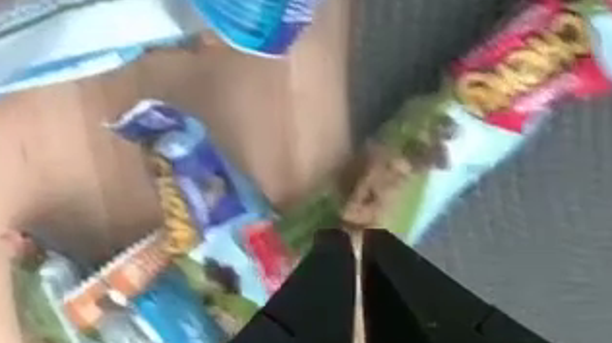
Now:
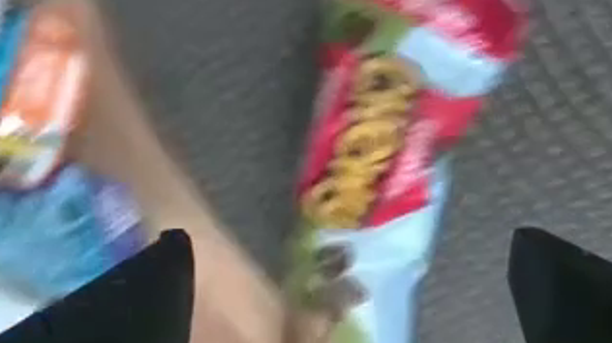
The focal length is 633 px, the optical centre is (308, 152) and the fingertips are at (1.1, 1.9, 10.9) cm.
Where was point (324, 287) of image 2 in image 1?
[426, 144]
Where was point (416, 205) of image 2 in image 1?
[516, 129]
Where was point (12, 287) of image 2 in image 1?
[175, 8]
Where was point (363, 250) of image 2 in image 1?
[466, 136]
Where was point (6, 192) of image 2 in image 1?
out of view
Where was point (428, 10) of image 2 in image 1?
out of view
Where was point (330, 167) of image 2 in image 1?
[494, 67]
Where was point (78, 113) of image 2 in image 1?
out of view
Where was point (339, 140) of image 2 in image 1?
[512, 53]
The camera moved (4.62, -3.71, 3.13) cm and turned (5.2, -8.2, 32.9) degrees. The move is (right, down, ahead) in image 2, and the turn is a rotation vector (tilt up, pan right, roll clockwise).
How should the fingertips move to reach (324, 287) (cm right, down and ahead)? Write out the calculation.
Match in image 1: (426, 144)
Lens distortion: small
Without the rotation = (426, 144) rotated by (-5.2, 8.2, -32.9) degrees = (510, 108)
Disparity in x = 510 − 324 = 186 px
Pixels from centre = 510 − 308 = 202 px
Depth = (focal length × move right − pixels from centre × move ahead) ÷ disparity = (633 × 4.62 − 202 × 3.13) ÷ 186 = (2924.46 − 632.26) ÷ 186 = 2292.2 ÷ 186 = 12.3 cm
Right of the camera = (x − centre x) × depth ÷ focal length = (324 − 308) × 12.3 ÷ 633 = 0.3 cm
Down from the camera = (y − centre y) × depth ÷ focal length = (287 − 152) × 12.3 ÷ 633 = 2.6 cm
Offset = (right, down, depth) − fingertips = (0.3, 2.6, 12.3) − (1.1, 1.9, 10.9) = (-0.8, 0.7, 1.4) cm
Would closing now pinch that exact spot? maybe
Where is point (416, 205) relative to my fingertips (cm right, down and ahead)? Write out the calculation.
Match in image 1: (516, 129)
Lens distortion: small
Without the rotation = (516, 129) rotated by (-5.2, 8.2, -32.9) degrees = (582, 43)
Disparity in x = 582 − 416 = 166 px
Pixels from centre = 582 − 308 = 274 px
Depth = (focal length × move right − pixels from centre × move ahead) ÷ disparity = (633 × 4.62 − 274 × 3.13) ÷ 166 = (2924.46 − 857.62) ÷ 166 = 2066.84 ÷ 166 = 12.5 cm
Right of the camera = (x − centre x) × depth ÷ focal length = (416 − 308) × 12.5 ÷ 633 = 2.1 cm
Down from the camera = (y − centre y) × depth ÷ focal length = (205 − 152) × 12.5 ÷ 633 = 1.0 cm
Offset = (right, down, depth) − fingertips = (2.1, 1.0, 12.5) − (1.1, 1.9, 10.9) = (1.0, -0.9, 1.6) cm
Would closing now pinch that exact spot? no
